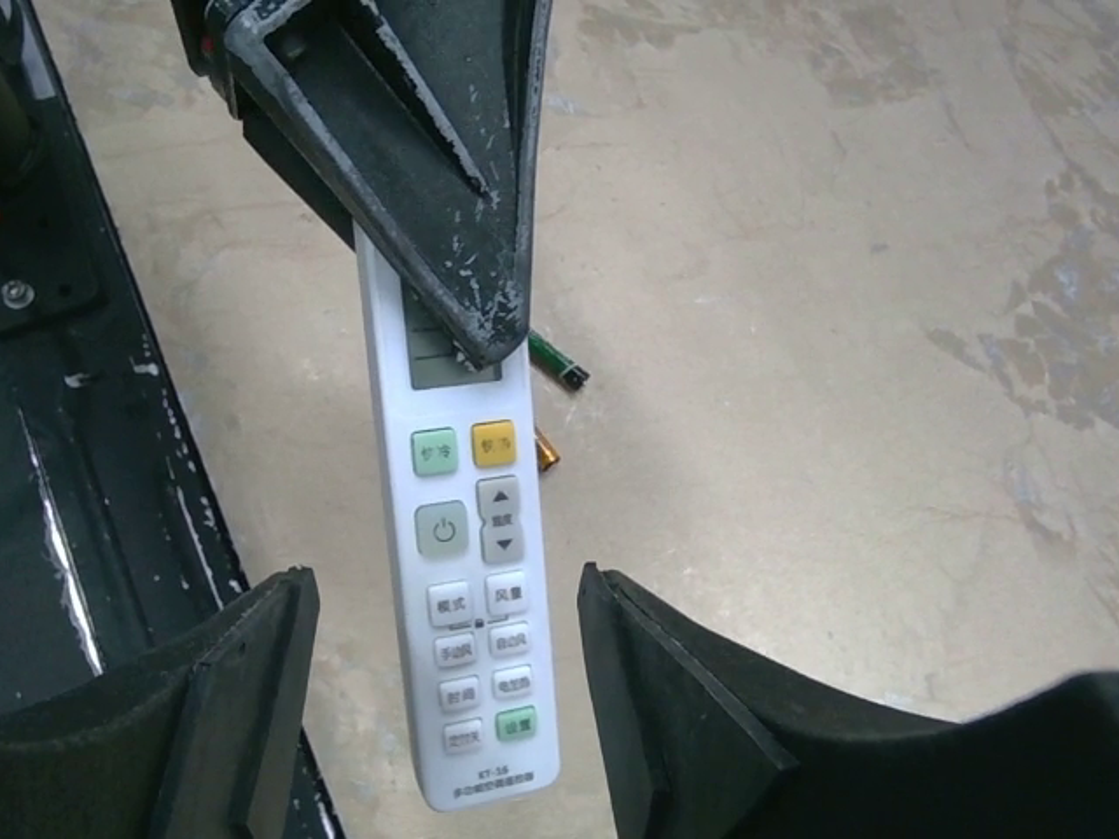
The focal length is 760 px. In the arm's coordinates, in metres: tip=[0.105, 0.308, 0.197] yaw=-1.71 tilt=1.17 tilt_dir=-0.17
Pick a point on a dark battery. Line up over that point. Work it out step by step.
Dark battery: pixel (558, 360)
Going straight down, the gripper lands at: (440, 586)
Gap right in the image ≈ 0.063 m
Gap up in the image ≈ 0.130 m
Image right, in the arm's axes = (cos(yaw), sin(yaw)) = (cos(-1.71), sin(-1.71)) = (-0.139, -0.990)
Image up, in the arm's axes = (-sin(yaw), cos(yaw)) = (0.990, -0.139)
Move = gap right × image right + gap up × image up = 0.063 × (-0.139, -0.990) + 0.130 × (0.990, -0.139) = (0.120, -0.080) m
Goal = tip + move = (0.105, 0.308) + (0.120, -0.080) = (0.225, 0.228) m
Distance to move = √(0.120² + (-0.080)²) = 0.144 m
Lined up before the move (within 0.02 m)? 0.144 ≥ 0.02, so no
